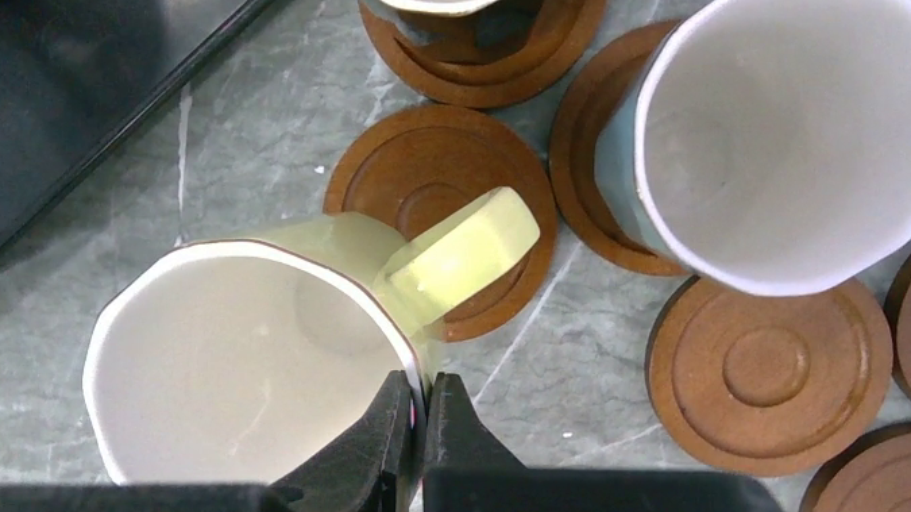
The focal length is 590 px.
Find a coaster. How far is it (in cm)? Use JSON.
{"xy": [768, 366], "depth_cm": 27.7}
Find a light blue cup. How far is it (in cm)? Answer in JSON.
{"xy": [772, 168], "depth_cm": 21.7}
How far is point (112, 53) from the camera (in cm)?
27.8
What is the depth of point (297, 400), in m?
0.189
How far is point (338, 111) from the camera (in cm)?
27.6
